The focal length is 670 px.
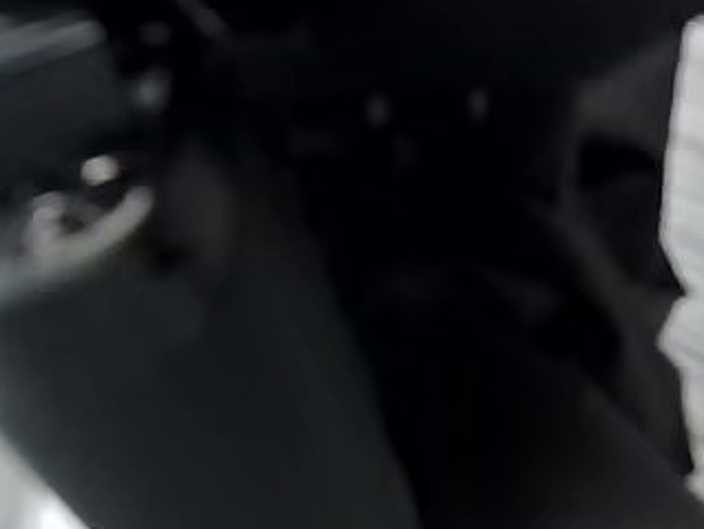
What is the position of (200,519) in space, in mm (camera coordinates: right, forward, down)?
(-20, 97, 34)

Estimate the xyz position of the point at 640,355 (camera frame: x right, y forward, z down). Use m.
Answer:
(0.059, 0.132, 0.018)

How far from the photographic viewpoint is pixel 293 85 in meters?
0.076

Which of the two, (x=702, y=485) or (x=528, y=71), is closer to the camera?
(x=528, y=71)

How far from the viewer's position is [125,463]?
91 millimetres

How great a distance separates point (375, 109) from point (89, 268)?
0.157 ft

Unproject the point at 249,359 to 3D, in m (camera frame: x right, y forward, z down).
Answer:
(-0.013, 0.089, 0.012)

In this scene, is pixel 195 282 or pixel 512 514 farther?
pixel 512 514

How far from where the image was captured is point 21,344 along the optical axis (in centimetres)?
7.9

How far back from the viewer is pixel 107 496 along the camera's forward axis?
0.095m

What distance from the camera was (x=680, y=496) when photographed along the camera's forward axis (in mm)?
132

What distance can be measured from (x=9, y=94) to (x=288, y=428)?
0.053 metres

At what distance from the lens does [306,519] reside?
0.099 meters

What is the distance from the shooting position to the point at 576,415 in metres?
0.124

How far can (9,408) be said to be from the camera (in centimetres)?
8.6

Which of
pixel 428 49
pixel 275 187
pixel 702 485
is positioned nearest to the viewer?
pixel 428 49

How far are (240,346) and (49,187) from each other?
29 mm

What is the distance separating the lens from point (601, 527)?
12.2 centimetres

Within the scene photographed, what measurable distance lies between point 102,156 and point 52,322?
0.019 m

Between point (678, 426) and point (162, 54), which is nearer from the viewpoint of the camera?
point (162, 54)

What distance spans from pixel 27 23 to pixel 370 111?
48mm

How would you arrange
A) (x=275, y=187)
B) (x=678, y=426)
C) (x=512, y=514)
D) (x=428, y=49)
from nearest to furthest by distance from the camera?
1. (x=428, y=49)
2. (x=275, y=187)
3. (x=512, y=514)
4. (x=678, y=426)
